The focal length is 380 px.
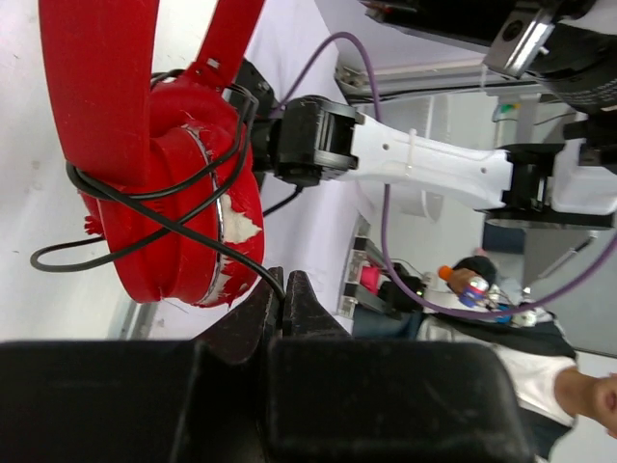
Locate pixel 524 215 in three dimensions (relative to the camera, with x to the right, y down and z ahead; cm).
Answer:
(25.1, -2.2, 42.1)

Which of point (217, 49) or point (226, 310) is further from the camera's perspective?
point (226, 310)

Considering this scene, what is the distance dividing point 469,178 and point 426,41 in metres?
0.324

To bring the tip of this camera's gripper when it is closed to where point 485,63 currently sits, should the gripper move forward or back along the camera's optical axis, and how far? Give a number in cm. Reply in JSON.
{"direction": "back", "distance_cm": 3.5}

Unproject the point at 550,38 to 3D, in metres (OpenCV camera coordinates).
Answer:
(0.094, -0.074, 0.140)

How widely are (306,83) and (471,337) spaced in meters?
0.975

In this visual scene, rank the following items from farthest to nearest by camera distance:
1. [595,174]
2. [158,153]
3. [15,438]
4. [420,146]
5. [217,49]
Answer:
[420,146], [595,174], [217,49], [158,153], [15,438]

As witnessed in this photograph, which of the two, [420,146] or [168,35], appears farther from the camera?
[420,146]

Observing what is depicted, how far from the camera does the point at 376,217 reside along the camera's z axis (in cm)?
97.2

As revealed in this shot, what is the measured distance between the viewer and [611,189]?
335 millimetres

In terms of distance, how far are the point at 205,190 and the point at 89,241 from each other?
185 millimetres

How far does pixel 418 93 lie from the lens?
679 mm

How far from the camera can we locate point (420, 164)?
401 millimetres

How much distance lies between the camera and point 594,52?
0.481ft

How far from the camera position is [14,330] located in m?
0.269

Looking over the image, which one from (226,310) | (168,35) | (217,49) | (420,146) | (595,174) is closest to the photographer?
(217,49)

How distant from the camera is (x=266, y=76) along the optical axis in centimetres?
50.6

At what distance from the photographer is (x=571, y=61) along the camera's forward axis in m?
0.151

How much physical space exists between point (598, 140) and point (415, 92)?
52.1 centimetres

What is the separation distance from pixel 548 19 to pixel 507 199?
0.359 m

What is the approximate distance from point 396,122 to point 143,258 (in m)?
0.686

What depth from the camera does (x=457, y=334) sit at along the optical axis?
1.205 meters

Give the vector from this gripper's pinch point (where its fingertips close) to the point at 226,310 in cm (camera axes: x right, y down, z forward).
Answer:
(-8.9, 7.8, 32.8)

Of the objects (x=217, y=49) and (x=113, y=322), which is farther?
(x=113, y=322)

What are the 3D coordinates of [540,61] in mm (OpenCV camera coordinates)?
(98, -71, 153)

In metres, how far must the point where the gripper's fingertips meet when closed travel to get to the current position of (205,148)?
0.065

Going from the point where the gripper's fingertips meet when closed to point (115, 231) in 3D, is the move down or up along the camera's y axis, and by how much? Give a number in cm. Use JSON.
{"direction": "up", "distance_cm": 1.8}
